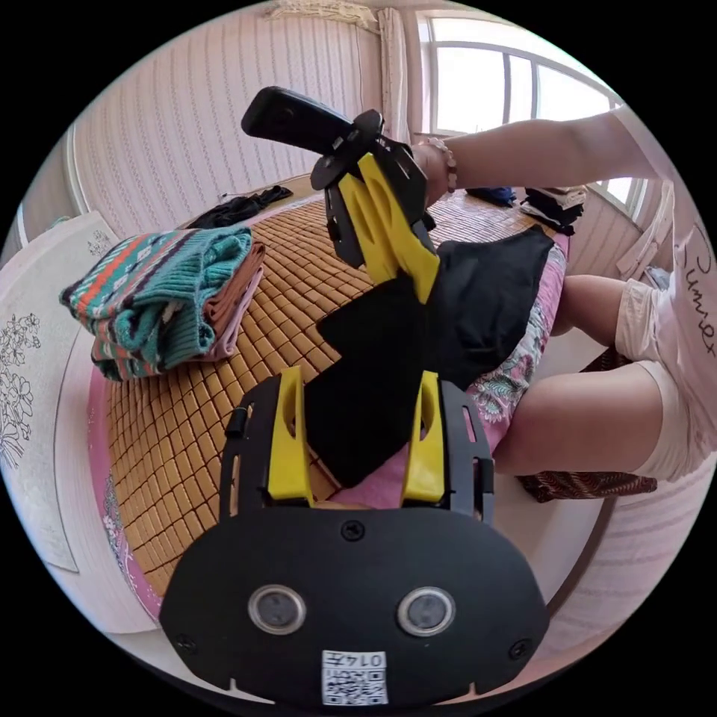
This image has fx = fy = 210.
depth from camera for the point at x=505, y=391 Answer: 28.2 cm
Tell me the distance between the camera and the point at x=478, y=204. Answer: 81.8 cm
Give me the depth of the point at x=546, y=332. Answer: 36.6 cm
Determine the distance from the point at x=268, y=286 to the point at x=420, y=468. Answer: 48.6 cm
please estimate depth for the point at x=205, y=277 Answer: 25.3 cm
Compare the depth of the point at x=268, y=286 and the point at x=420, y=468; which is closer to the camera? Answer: The point at x=420, y=468
